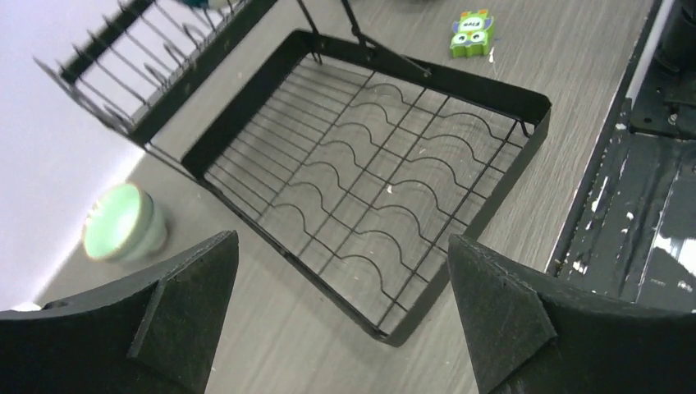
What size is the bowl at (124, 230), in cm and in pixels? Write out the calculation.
Physical size ≈ 11.7 cm
Edge pixels: (83, 244), (159, 206)
Apparent size = √((159 - 83)² + (244 - 206)²) = 85 px
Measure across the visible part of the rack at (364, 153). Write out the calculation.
Physical size ≈ 29.6 cm
Edge pixels: (285, 259), (431, 63)
Apparent size = √((431 - 285)² + (259 - 63)²) = 244 px
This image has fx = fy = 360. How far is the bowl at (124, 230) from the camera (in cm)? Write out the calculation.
Distance = focal length · physical size / apparent size = 360 · 11.7 / 85 = 49.6 cm
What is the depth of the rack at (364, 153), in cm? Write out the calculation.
Distance = focal length · physical size / apparent size = 360 · 29.6 / 244 = 43.7 cm
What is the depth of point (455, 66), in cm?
49.2
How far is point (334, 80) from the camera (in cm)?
54.6
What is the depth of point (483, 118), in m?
0.416
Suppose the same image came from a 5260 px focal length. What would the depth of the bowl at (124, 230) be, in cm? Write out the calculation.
Distance = focal length · physical size / apparent size = 5260 · 11.7 / 85 = 724.0 cm
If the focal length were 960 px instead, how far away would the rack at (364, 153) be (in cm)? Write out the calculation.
Distance = focal length · physical size / apparent size = 960 · 29.6 / 244 = 116.5 cm
